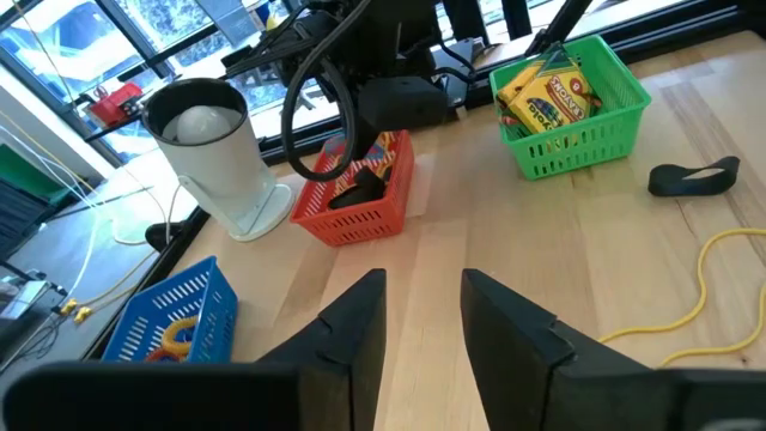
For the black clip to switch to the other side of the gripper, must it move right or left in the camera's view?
left

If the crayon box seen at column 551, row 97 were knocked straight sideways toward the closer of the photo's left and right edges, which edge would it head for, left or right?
right

